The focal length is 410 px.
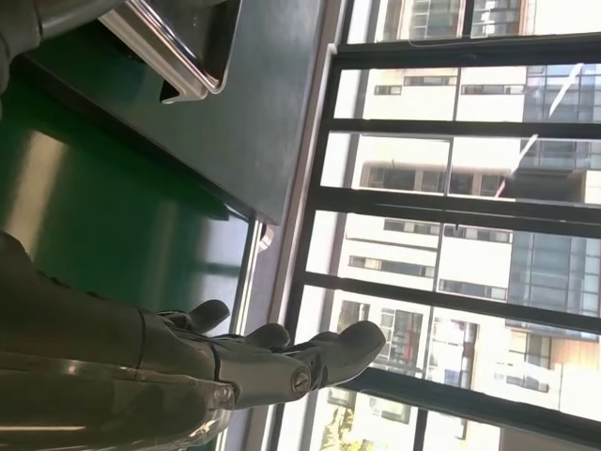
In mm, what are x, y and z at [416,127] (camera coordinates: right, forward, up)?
(700, 2519, 597)

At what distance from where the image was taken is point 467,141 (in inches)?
94.21

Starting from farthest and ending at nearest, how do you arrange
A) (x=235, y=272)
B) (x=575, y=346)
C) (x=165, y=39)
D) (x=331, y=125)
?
(x=331, y=125)
(x=575, y=346)
(x=235, y=272)
(x=165, y=39)

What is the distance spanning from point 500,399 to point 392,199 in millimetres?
1167

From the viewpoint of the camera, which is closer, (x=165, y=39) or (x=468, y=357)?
(x=165, y=39)

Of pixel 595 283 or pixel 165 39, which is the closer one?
pixel 165 39

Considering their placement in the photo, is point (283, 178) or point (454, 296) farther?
point (454, 296)

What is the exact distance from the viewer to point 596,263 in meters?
2.036

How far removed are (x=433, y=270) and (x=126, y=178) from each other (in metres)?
2.098

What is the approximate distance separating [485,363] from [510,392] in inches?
6.38

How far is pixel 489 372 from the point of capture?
204.2cm

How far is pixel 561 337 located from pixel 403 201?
1.023 m

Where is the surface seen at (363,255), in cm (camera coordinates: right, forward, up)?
(36.9, 242.0, -17.6)

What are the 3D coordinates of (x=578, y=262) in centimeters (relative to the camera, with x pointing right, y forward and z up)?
(136.0, 206.0, -18.3)

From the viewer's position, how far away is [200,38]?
12.08 inches

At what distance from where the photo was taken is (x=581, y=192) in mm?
2131

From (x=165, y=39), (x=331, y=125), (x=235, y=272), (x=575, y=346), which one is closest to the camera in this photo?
(x=165, y=39)

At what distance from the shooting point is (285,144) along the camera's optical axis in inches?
27.13

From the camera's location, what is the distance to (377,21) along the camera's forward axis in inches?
107.26

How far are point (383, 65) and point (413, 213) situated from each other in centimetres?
103.7

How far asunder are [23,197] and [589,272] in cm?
238.2

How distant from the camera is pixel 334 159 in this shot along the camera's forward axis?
2.664m

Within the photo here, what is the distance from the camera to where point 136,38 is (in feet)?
0.851
